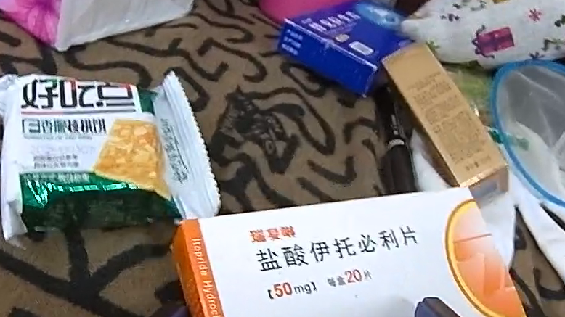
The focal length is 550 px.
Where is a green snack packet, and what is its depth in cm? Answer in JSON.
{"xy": [96, 157], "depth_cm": 16.3}
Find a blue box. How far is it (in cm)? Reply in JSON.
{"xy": [343, 40], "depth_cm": 27.0}
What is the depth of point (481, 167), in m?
0.224
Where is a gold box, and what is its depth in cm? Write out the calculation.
Location: (452, 120)
Opposite edges: (420, 141), (472, 107)
Size in pixels = √((472 - 420)² + (141 - 107)²) = 62 px
Actual size ≈ 2.9 cm
Distance = focal length × actual size / size in pixels = 550 × 2.9 / 62 = 25.7 cm
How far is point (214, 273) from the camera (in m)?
0.145
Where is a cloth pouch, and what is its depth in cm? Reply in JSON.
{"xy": [524, 11], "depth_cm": 28.1}
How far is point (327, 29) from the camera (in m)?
0.278
